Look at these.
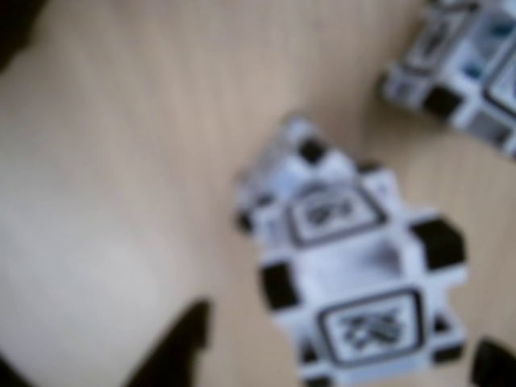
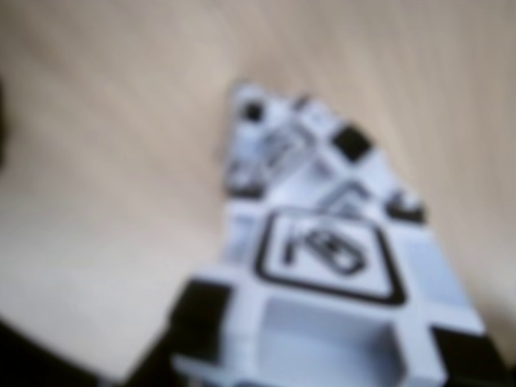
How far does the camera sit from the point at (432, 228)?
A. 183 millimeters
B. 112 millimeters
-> A. 183 millimeters
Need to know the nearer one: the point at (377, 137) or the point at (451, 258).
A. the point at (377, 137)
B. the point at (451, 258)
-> A. the point at (377, 137)
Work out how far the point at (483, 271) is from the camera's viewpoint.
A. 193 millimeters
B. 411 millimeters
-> A. 193 millimeters
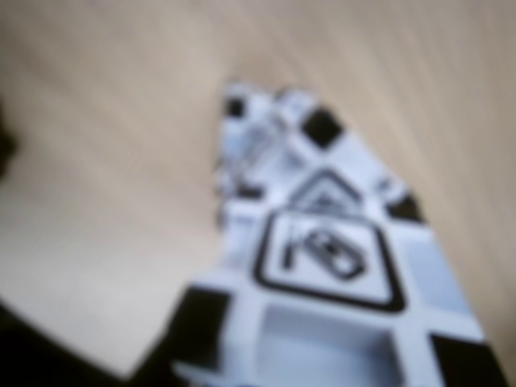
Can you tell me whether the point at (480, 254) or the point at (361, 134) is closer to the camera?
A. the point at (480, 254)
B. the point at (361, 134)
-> B. the point at (361, 134)
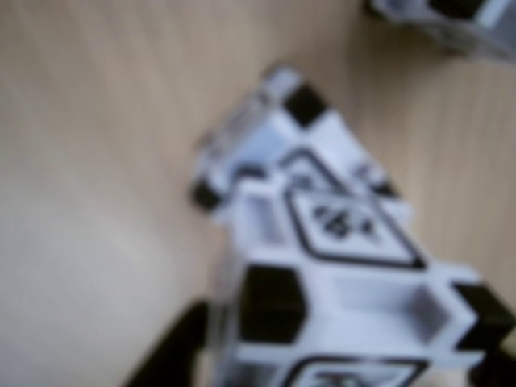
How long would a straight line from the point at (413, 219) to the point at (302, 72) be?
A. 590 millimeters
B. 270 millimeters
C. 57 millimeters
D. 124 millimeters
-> D. 124 millimeters
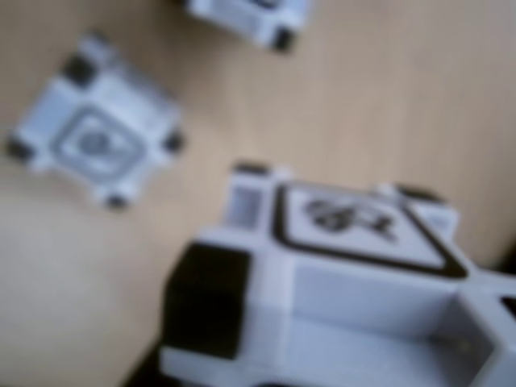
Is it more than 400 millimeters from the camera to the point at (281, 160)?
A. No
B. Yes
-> A. No
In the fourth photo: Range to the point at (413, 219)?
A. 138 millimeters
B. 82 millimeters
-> A. 138 millimeters
